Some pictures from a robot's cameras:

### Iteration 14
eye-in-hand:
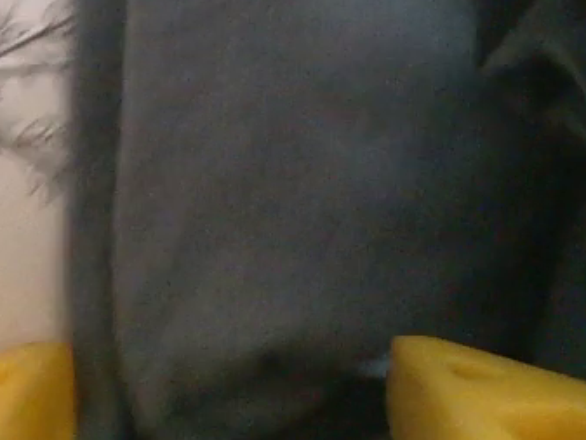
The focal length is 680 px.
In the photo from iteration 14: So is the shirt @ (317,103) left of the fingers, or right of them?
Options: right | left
right

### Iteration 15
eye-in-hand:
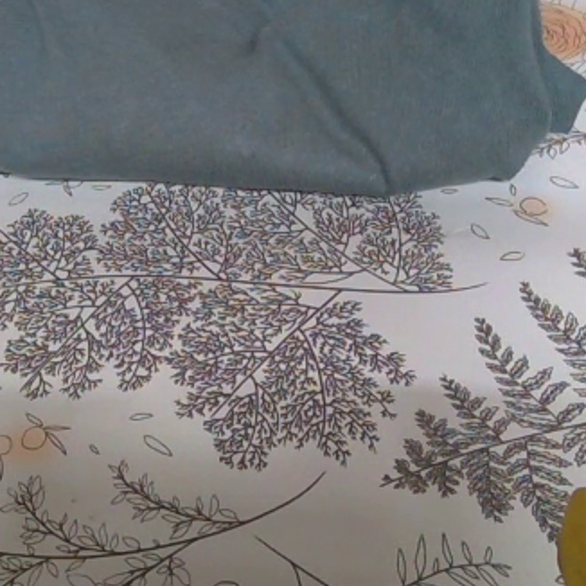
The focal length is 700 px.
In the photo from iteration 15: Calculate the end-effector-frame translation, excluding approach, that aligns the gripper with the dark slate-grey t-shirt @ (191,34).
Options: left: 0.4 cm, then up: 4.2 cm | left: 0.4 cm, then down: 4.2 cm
left: 0.4 cm, then up: 4.2 cm
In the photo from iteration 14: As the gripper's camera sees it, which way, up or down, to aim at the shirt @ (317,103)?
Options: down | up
up
